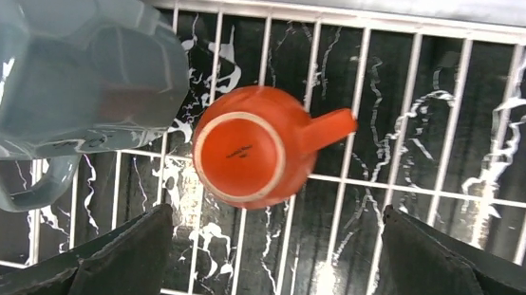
[request] If you walked around to the far side and faced the camera, would the orange cup at pixel (247, 157) be on your left or right relative to the grey cup at pixel (66, 61)? Return JSON.
[reply] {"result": "left"}
[request] If the orange cup at pixel (247, 157) tows the grey cup at pixel (66, 61) behind it, which way is the pair heading in the image, left or right? Return JSON.
[reply] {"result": "right"}
[request] If you crop this photo from the bottom edge upward, is the grey cup at pixel (66, 61) the last of the two to be cut away, compared with the orange cup at pixel (247, 157)? Return JSON.
[reply] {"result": "yes"}
